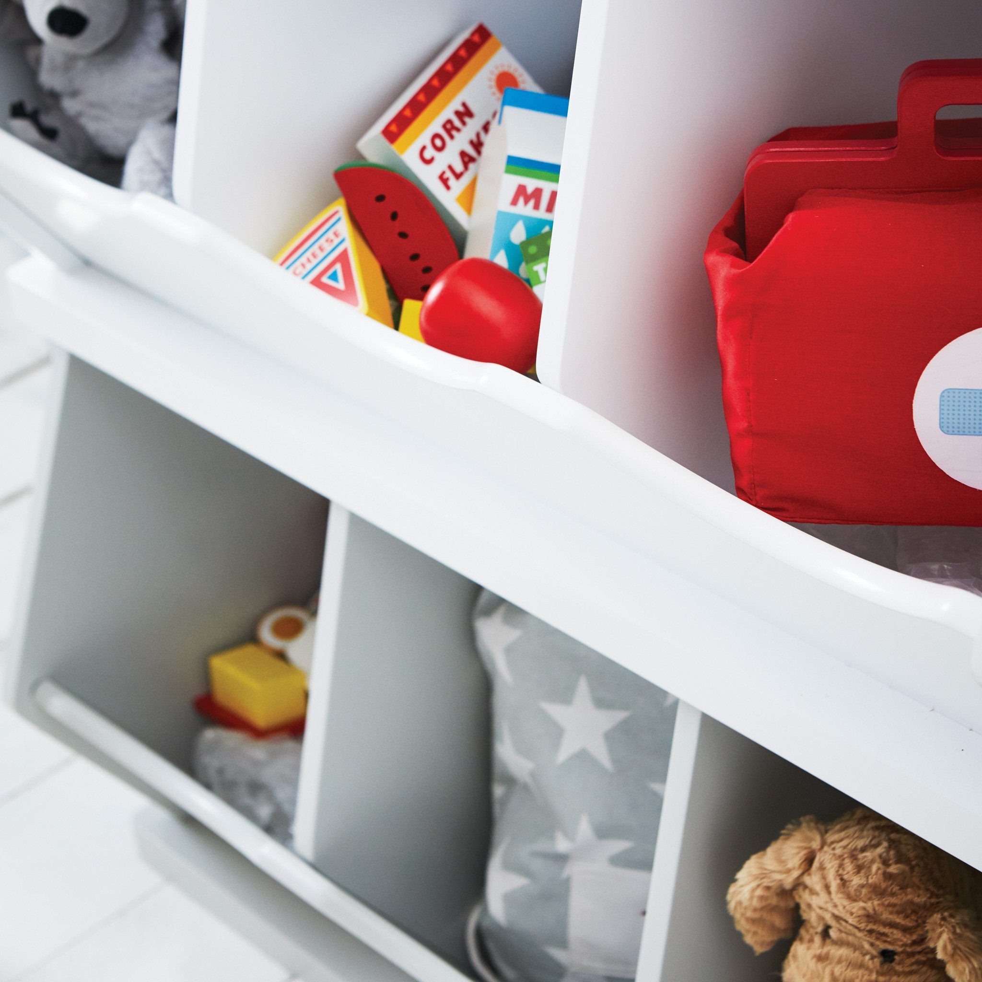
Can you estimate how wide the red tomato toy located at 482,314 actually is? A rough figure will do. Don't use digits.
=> Six centimetres.
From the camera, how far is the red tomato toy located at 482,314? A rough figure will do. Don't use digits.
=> Seventy-eight centimetres.
